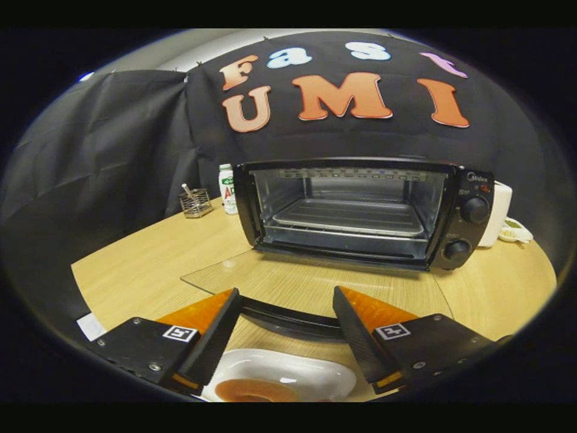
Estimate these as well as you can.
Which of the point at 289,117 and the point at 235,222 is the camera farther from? the point at 289,117
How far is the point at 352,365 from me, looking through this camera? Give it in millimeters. 126 millimetres
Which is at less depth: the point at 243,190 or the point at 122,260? the point at 243,190
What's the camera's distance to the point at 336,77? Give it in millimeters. 576 millimetres
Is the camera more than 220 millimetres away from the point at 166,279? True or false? true
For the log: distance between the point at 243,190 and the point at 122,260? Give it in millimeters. 402 millimetres
